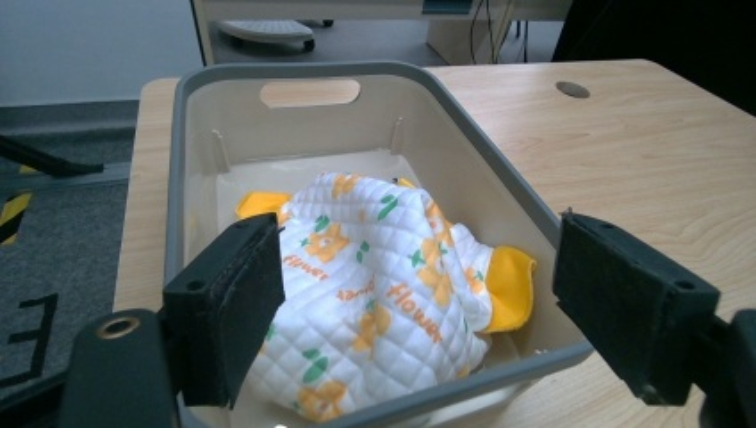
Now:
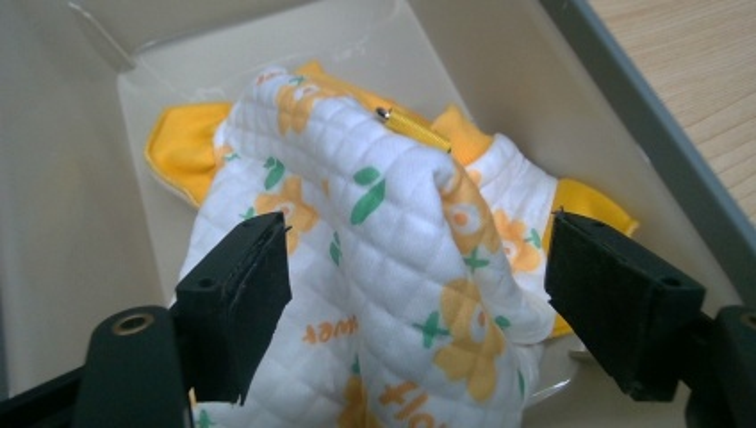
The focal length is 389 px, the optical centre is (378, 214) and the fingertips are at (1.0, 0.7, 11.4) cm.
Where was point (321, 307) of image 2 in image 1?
[348, 284]
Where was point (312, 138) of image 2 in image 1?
[356, 192]
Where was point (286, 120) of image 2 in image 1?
[338, 189]
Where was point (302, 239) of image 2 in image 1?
[337, 255]
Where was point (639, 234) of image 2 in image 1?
[539, 273]
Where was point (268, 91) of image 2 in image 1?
[327, 178]
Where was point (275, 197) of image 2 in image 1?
[321, 235]
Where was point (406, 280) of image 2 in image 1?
[405, 236]
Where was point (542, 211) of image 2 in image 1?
[484, 263]
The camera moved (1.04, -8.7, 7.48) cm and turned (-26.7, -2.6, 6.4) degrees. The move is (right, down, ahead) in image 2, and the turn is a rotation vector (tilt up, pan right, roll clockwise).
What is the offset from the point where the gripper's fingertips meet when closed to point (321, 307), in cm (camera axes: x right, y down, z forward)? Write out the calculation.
Same point in image 1: (348, 284)
Lens distortion: small
Without the rotation = (348, 284) rotated by (26.7, 2.6, -6.4) degrees = (363, 101)
Shift in y = 101 - 307 = -206 px
Pixels from centre = 101 - 214 = -113 px
Depth = (focal length × move down - pixels from centre × move ahead) / shift = (389 × (-8.7) - (-113) × 7.48) / (-206) = (-3384.3 - (-845.24)) / (-206) = -2539.06 / (-206) = 12.3 cm
Right of the camera = (x - centre x) × depth / focal length = (321 - 378) × 12.3 / 389 = -1.8 cm
Down from the camera = (y - centre y) × depth / focal length = (307 - 214) × 12.3 / 389 = 2.9 cm
From the fingertips = (right, down, depth) - fingertips = (-1.8, 2.9, 12.3) - (1.0, 0.7, 11.4) = (-2.8, 2.2, 0.9) cm
If I closed now, would that point be between the fingertips? no
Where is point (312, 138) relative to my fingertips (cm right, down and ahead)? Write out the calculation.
Same point in image 1: (356, 192)
Lens distortion: small
Without the rotation = (356, 192) rotated by (26.7, 2.6, -6.4) degrees = (358, -7)
Shift in y = -7 - 138 = -145 px
Pixels from centre = -7 - 214 = -221 px
Depth = (focal length × move down - pixels from centre × move ahead) / shift = (389 × (-8.7) - (-221) × 7.48) / (-145) = (-3384.3 - (-1653.08)) / (-145) = -1731.22 / (-145) = 11.9 cm
Right of the camera = (x - centre x) × depth / focal length = (312 - 378) × 11.9 / 389 = -2.0 cm
Down from the camera = (y - centre y) × depth / focal length = (138 - 214) × 11.9 / 389 = -2.3 cm
From the fingertips = (right, down, depth) - fingertips = (-2.0, -2.3, 11.9) - (1.0, 0.7, 11.4) = (-3.0, -3.0, 0.5) cm
If I closed now, would that point be between the fingertips? no
